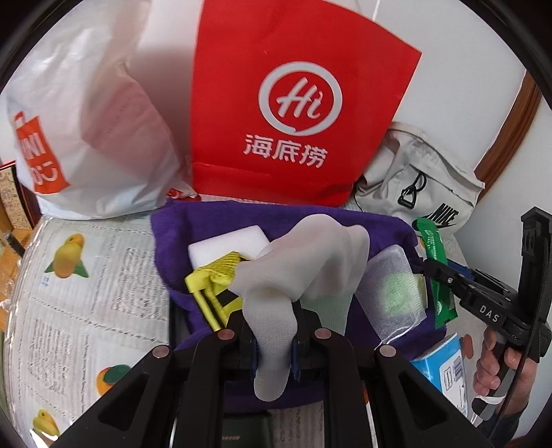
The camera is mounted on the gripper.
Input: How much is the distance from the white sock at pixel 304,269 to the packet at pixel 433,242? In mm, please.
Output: 186 millimetres
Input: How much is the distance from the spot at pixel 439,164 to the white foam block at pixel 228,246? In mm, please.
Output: 337 millimetres
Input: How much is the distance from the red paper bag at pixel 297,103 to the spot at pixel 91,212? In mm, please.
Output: 262 millimetres
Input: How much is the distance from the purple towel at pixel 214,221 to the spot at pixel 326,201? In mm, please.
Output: 162 millimetres
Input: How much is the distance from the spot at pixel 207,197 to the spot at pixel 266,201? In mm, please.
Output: 84 millimetres
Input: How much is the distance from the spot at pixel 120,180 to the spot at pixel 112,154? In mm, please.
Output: 38 millimetres
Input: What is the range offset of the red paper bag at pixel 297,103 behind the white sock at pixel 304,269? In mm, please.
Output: 89 millimetres
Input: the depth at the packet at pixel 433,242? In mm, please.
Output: 184 millimetres
